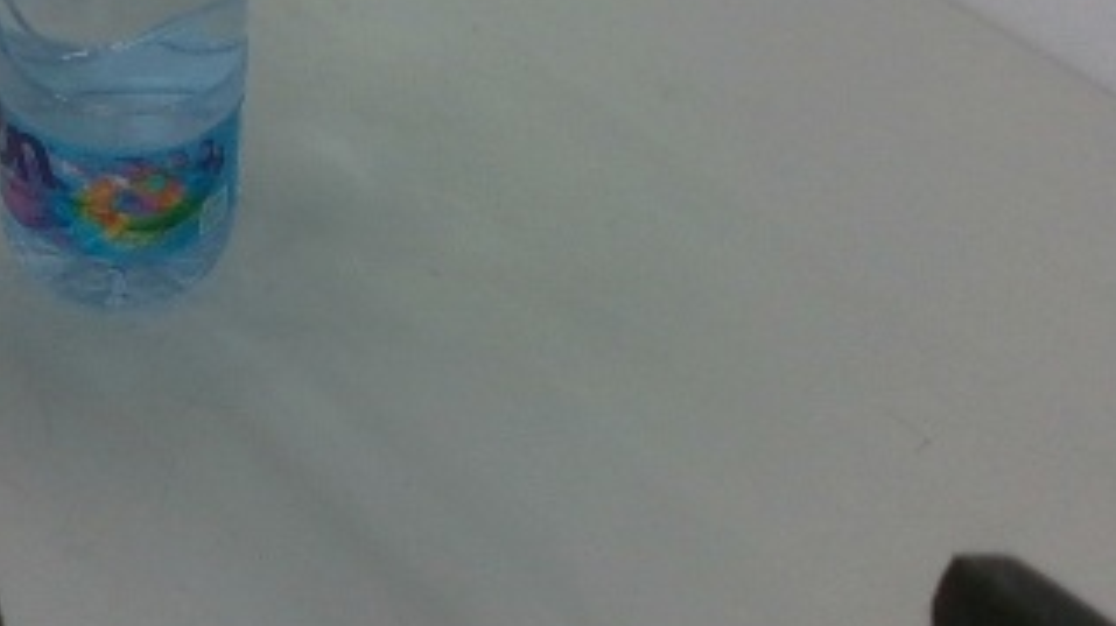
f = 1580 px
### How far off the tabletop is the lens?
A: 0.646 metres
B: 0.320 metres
B

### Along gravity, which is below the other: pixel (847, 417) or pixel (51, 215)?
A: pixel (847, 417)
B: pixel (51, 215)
A

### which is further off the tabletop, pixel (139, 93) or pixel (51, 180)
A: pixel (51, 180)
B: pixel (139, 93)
B

